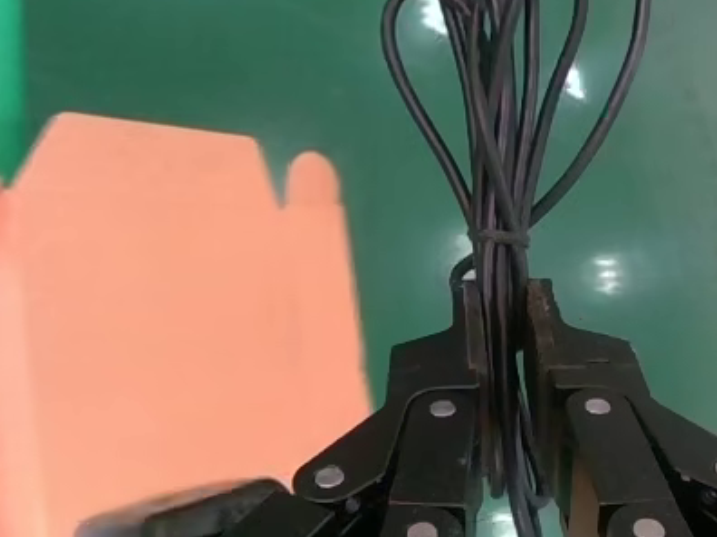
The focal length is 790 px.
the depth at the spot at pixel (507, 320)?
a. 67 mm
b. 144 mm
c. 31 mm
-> b
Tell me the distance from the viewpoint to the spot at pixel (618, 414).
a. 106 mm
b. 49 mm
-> a
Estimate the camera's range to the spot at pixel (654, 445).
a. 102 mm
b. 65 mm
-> a
